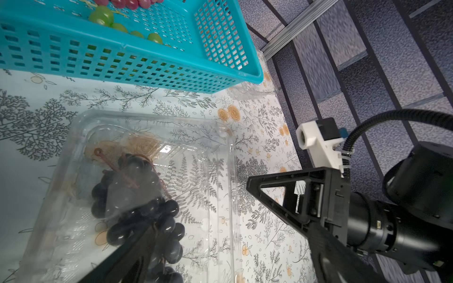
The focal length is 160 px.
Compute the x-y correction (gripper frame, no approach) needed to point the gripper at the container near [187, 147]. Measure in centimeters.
left 6.6 and down 3.8
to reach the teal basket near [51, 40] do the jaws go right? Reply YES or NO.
NO
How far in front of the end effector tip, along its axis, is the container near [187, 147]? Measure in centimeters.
16.2
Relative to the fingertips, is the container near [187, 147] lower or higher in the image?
higher
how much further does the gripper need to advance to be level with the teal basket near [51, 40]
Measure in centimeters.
7.8
